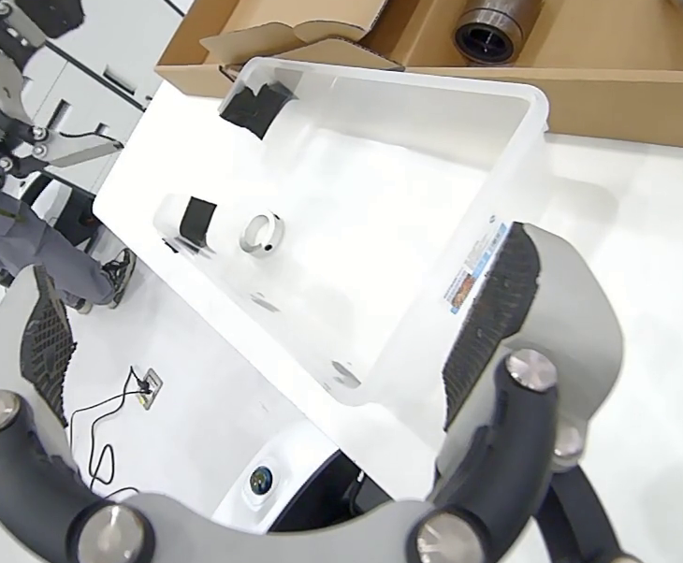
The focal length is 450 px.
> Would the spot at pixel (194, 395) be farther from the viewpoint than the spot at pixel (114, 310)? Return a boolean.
False
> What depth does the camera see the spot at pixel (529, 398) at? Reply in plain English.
The distance from the camera to the spot at pixel (529, 398) is 7.9 centimetres.
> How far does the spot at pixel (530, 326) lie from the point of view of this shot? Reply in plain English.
The distance between the lens and the spot at pixel (530, 326) is 8.7 centimetres.
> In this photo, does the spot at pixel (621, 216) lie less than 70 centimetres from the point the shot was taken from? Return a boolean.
True
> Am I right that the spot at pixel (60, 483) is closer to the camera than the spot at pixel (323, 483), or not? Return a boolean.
True
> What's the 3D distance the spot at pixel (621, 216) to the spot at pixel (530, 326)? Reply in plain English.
Between the spot at pixel (621, 216) and the spot at pixel (530, 326), the distance is 24.8 centimetres.
